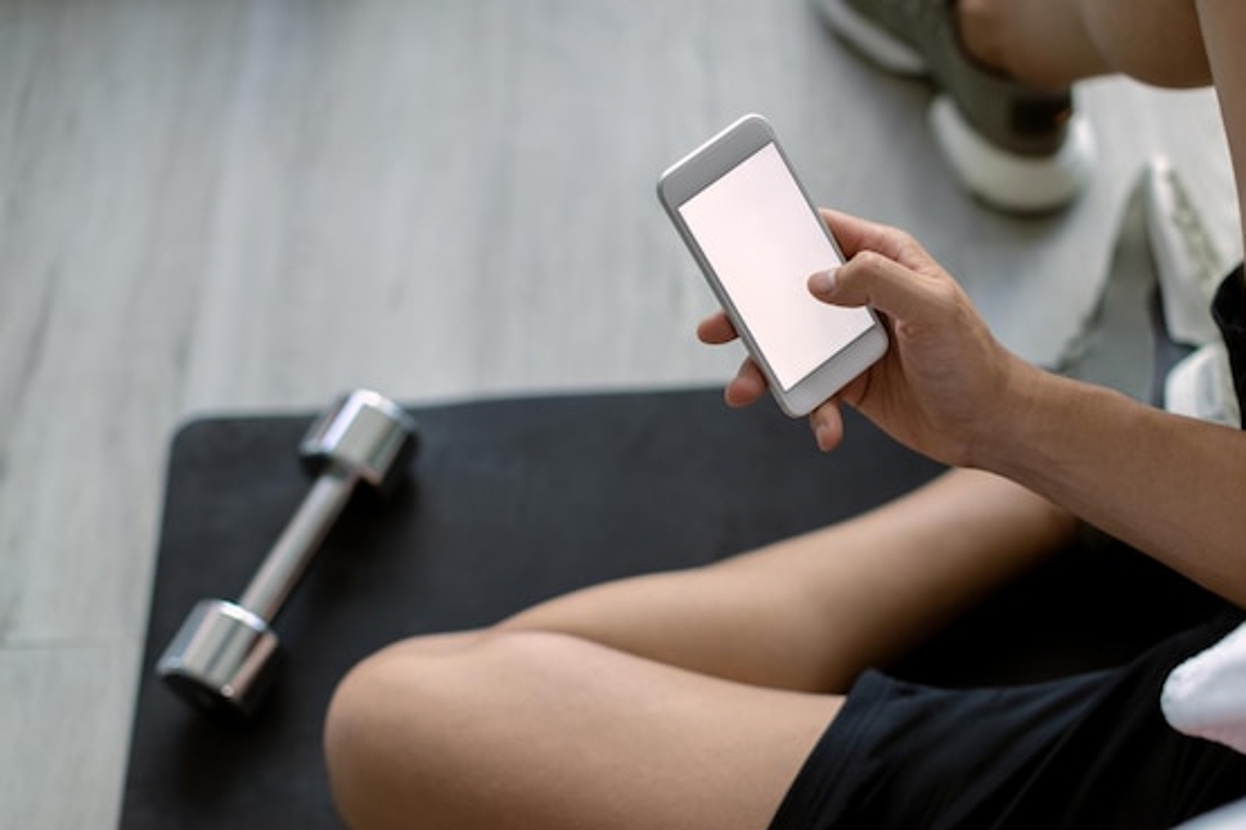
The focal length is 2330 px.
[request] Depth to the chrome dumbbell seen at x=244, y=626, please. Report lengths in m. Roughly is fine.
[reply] 1.25
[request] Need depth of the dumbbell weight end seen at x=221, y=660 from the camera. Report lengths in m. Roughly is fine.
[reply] 1.24
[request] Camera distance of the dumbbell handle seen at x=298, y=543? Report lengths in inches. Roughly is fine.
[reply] 51
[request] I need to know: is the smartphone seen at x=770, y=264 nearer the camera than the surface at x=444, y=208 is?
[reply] yes
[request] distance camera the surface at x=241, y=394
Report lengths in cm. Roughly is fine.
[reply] 141
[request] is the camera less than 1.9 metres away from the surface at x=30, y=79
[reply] yes
